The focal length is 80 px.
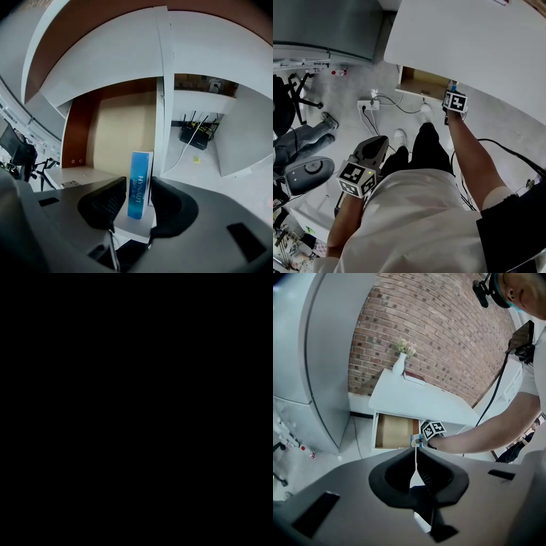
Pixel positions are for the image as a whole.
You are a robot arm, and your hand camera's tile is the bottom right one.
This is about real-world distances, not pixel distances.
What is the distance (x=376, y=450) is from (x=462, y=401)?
1.295 metres

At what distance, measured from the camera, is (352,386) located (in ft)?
2.858

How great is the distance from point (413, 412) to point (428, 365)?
0.705 meters

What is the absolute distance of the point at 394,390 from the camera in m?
0.531

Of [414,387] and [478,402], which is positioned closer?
[414,387]

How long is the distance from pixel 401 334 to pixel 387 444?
0.960 metres

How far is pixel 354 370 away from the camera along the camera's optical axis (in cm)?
75.7

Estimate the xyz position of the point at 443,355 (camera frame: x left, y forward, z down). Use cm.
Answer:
(-38.7, 79.0, -63.2)

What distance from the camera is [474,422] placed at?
702 mm

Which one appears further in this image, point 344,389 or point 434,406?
point 344,389

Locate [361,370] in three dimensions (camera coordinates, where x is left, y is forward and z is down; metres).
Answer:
(0.529, 0.775, -0.426)

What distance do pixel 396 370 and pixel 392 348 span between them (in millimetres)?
229

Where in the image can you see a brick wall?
[432,331]

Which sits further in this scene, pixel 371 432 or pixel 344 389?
pixel 371 432

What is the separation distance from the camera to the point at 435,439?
334 millimetres

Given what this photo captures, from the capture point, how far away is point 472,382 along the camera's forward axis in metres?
1.117

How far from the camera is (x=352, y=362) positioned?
27.39 inches

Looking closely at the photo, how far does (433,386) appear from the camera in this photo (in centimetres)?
100.4

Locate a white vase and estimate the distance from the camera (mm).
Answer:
(399, 364), 709 mm
